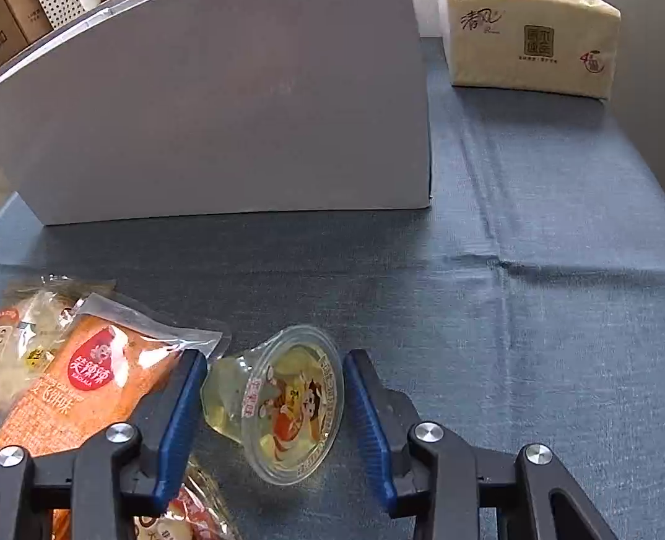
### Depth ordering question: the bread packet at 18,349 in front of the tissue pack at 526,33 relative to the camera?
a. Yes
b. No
a

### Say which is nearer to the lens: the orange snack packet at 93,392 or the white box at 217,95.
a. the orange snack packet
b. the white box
a

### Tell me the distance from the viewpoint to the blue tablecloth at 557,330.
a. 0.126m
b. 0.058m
a

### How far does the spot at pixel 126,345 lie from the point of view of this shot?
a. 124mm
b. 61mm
a

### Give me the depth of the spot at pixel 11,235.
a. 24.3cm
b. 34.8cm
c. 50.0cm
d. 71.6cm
a

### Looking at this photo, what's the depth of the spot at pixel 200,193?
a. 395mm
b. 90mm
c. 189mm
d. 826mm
c

